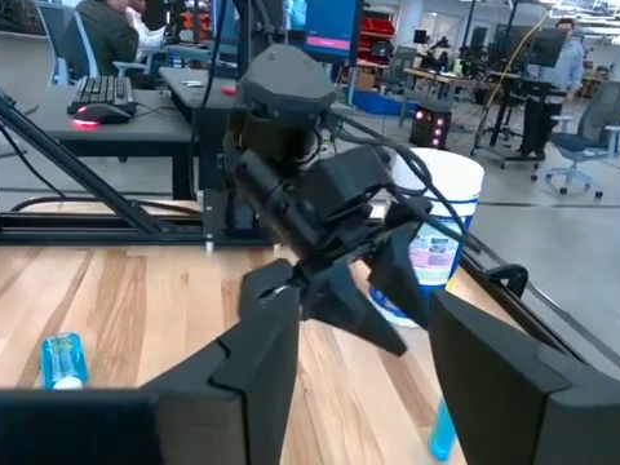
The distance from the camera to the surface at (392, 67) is 530.1 cm.
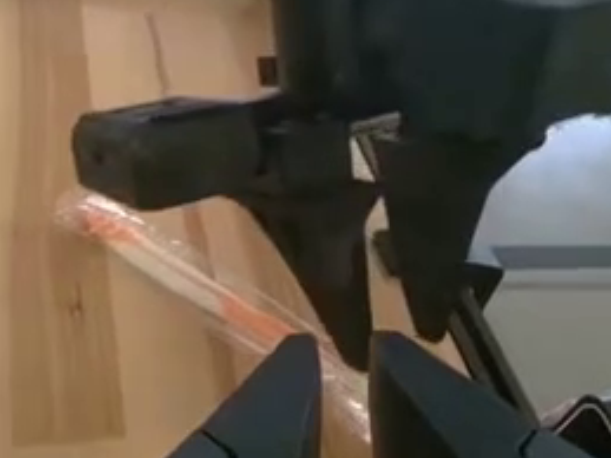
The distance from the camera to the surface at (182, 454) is 6.9 cm.
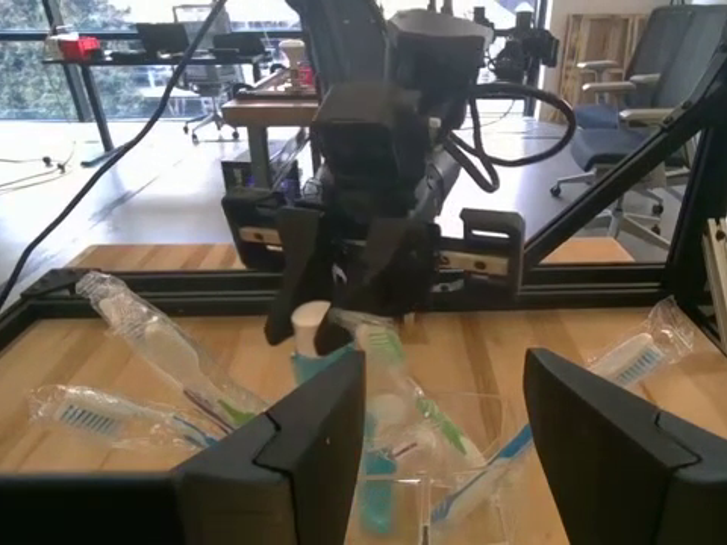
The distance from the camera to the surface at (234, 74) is 373.8 cm.
